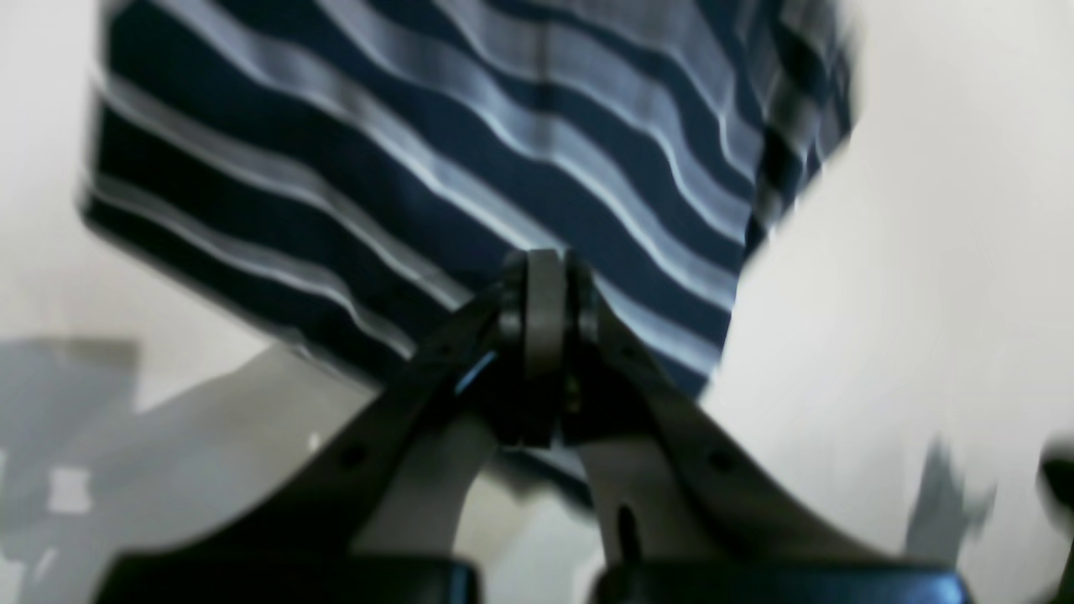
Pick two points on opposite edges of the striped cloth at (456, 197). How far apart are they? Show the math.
Physical size ≈ 35.6 cm
Endpoints: (88, 197), (795, 197)
Apparent size = 795 − 88 = 707 px
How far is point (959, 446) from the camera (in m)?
0.376
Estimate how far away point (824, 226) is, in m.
0.302
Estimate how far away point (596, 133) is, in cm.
22.5
